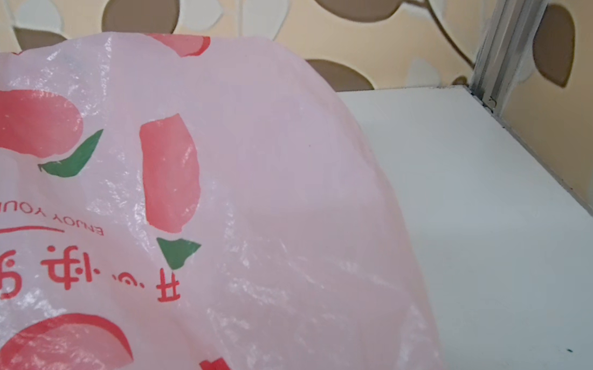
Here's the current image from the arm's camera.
- Camera distance of the point at (385, 37), in cm? Digits only.
= 46.0
- distance camera the point at (582, 324)
(Unit: cm) Digits only.
= 22.6
- From the viewpoint of this shot, is the point at (468, 59) under 90 centimeters away?
= yes
- Please tell me the depth of the point at (305, 54) as seen from the camera. (Unit: cm) Digits only.
= 45.9
- Estimate the distance from the camera to the point at (391, 170). (Unit: cm) Digits only.
= 33.5
